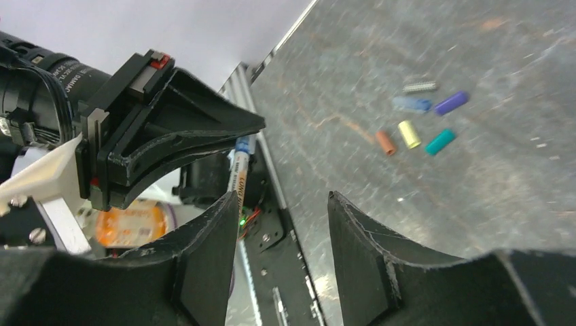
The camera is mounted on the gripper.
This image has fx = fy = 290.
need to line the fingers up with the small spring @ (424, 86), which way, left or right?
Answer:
Should be right.
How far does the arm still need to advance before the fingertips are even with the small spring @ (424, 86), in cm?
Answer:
Looks like 19.4 cm.
